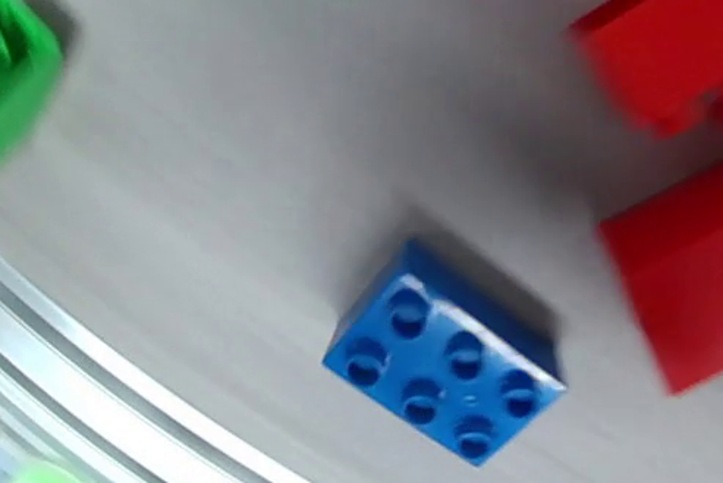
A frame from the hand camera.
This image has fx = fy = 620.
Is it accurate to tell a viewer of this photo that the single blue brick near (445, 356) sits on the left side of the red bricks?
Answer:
yes
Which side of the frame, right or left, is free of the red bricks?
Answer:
left
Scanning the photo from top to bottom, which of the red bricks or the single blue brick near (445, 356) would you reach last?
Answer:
the single blue brick
